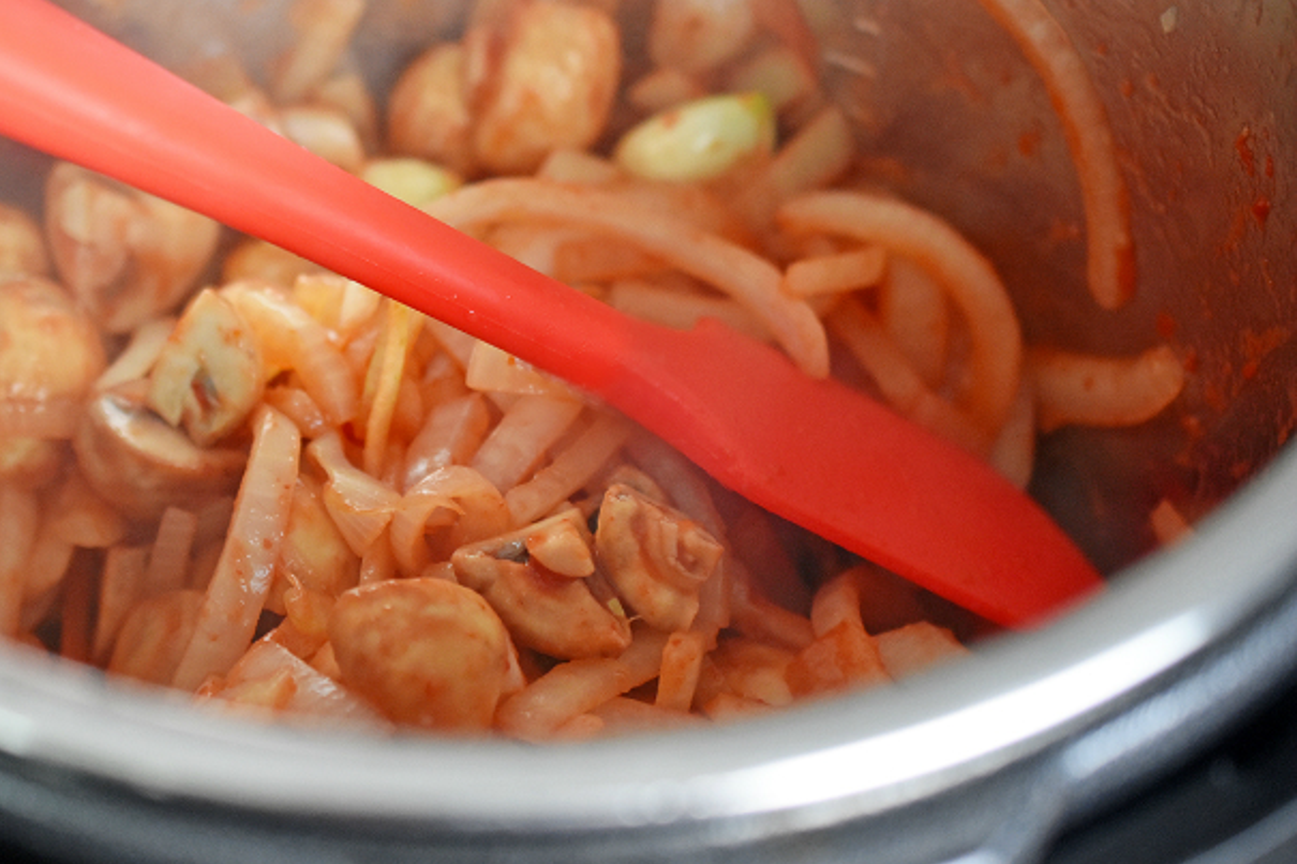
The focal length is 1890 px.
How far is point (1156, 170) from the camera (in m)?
0.25
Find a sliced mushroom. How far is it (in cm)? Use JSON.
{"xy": [28, 380], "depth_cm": 24.7}
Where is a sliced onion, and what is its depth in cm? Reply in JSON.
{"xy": [657, 243], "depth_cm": 26.7}
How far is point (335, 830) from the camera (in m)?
0.16
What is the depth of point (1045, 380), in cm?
26.8
